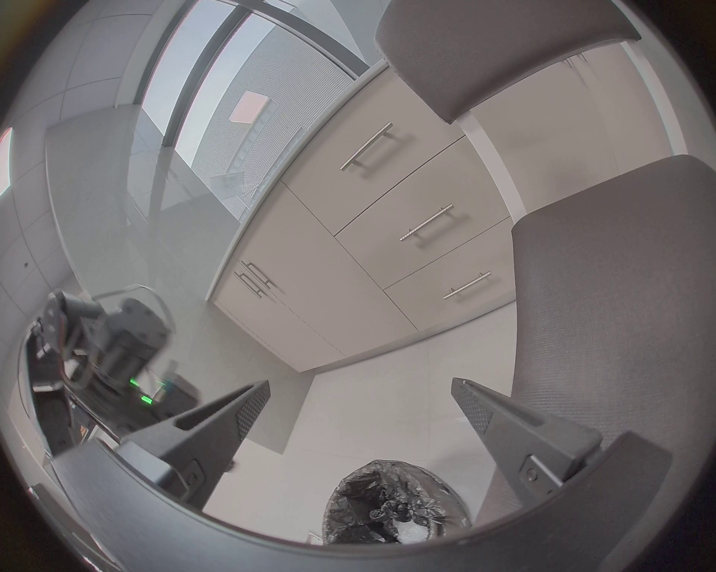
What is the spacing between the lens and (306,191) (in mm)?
467

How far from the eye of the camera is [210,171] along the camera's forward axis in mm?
1013

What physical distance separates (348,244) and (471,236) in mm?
331

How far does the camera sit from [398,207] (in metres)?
0.44

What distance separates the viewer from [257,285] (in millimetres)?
719

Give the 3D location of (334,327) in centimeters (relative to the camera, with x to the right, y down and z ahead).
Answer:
(-9.1, 16.4, 75.8)

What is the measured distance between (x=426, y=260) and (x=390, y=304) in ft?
0.64

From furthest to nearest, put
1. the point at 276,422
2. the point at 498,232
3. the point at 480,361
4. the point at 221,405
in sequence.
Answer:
the point at 276,422
the point at 480,361
the point at 498,232
the point at 221,405

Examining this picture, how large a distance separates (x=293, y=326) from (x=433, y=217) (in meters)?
0.69

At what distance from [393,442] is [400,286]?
20.00 inches

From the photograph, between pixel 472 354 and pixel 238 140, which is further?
pixel 238 140

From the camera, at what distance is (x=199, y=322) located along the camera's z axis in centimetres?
77.5

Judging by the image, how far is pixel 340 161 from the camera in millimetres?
407

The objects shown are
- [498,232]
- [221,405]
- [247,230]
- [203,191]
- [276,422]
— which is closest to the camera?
[221,405]

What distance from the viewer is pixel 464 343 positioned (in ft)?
2.03

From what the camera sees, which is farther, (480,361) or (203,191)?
(203,191)

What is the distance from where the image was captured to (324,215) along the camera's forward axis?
1.633 feet

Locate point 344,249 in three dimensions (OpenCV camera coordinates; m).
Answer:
(-0.038, -0.107, 0.547)

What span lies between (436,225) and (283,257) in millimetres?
474

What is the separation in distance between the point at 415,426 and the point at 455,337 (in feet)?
1.14

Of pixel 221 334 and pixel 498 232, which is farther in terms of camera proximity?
pixel 221 334

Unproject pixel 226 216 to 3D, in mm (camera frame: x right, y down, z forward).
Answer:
(-918, -496, 1147)

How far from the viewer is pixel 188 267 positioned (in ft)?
2.70
